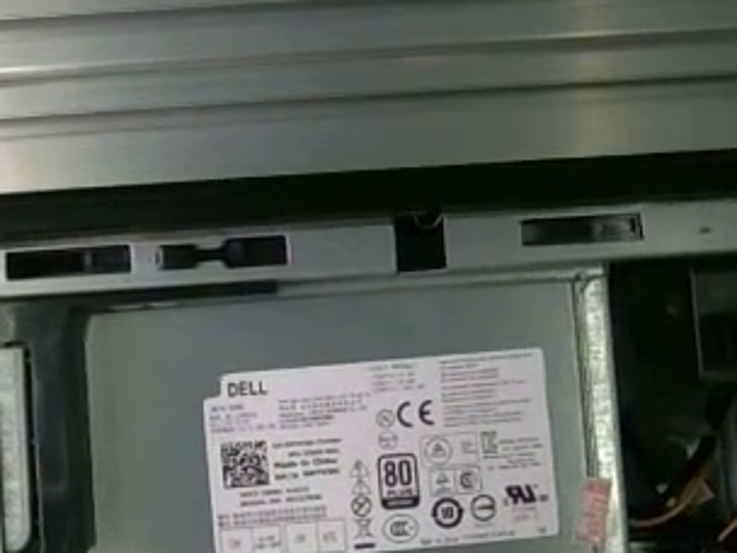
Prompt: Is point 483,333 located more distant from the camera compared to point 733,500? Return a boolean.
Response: False

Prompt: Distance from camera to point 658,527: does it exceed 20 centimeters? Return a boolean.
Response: True

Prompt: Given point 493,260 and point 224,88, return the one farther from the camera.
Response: Point 224,88 is more distant.

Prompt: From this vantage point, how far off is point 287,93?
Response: Maybe 38.7 centimeters.

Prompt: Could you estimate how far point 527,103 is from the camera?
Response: It's 40.0 centimeters away.

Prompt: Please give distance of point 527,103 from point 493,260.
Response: I get 20.0 centimeters.

